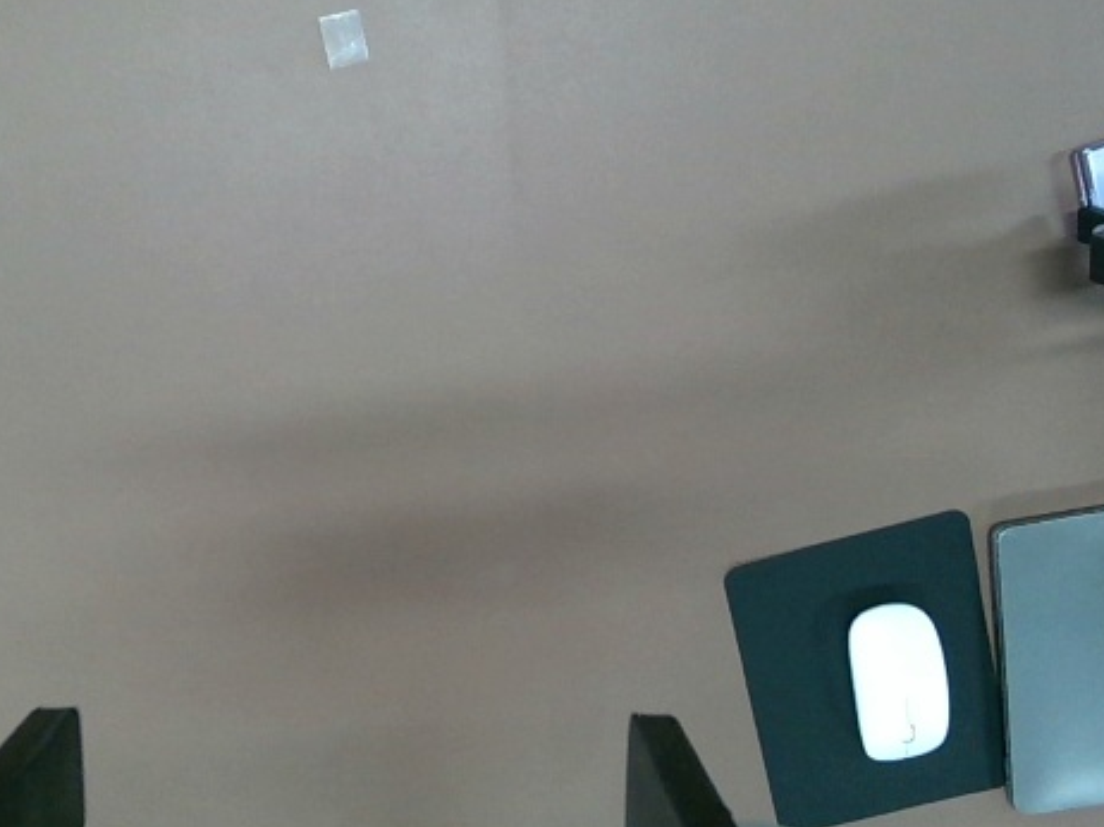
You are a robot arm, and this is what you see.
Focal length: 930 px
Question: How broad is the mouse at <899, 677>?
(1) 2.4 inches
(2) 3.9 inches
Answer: (1) 2.4 inches

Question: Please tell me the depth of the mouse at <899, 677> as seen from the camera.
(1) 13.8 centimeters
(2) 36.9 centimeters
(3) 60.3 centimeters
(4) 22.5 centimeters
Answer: (3) 60.3 centimeters

